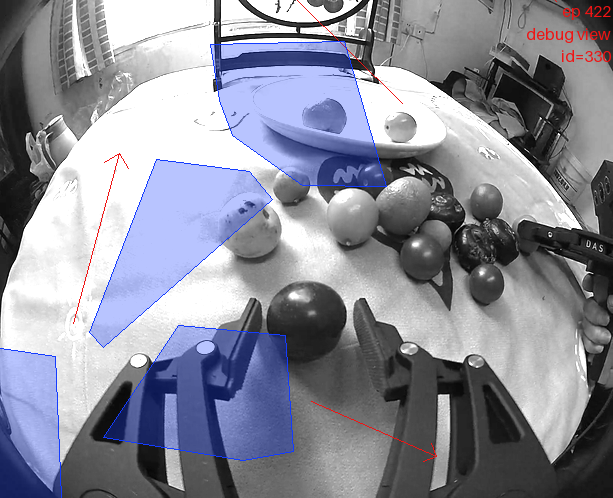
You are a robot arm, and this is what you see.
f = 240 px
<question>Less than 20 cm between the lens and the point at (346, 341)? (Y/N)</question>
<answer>Y.</answer>
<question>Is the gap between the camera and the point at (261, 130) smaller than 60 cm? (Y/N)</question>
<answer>Y.</answer>
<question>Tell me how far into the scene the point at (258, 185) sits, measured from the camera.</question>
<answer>Around 18.5 cm.</answer>
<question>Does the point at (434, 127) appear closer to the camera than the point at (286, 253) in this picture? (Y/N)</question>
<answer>N.</answer>
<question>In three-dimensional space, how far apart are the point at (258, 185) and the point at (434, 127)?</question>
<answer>Around 24.9 cm.</answer>
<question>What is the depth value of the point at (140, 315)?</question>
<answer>Around 11.2 cm.</answer>
